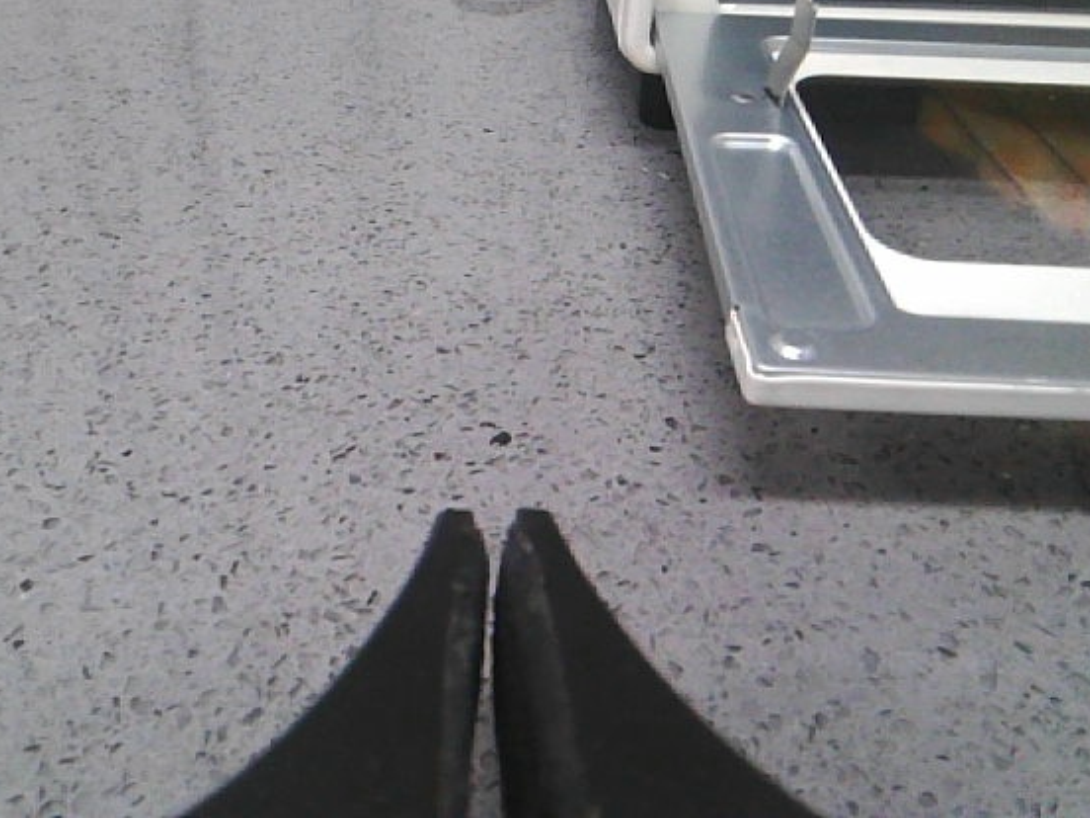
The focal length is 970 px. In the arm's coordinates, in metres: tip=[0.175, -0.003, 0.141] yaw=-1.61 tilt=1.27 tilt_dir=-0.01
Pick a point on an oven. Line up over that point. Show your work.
Oven: pixel (891, 295)
Spot straight below the gripper: (512, 761)
Offset right in the picture ≈ 0.070 m
Offset up in the picture ≈ 0.064 m
Picture right, in the arm's axes = (cos(yaw), sin(yaw)) = (cos(-1.61), sin(-1.61)) = (-0.039, -0.999)
Picture up, in the arm's axes = (-sin(yaw), cos(yaw)) = (0.999, -0.039)
Move = offset right · picture right + offset up · picture up = 0.070 · (-0.039, -0.999) + 0.064 · (0.999, -0.039) = (0.061, -0.072) m
Target = tip + move = (0.175, -0.003) + (0.061, -0.072) = (0.236, -0.075) m
Length of the move = √(0.061² + (-0.072)²) = 0.094 m
Lined up to begin with (within 0.02 m)? 0.094 ≥ 0.02, so no
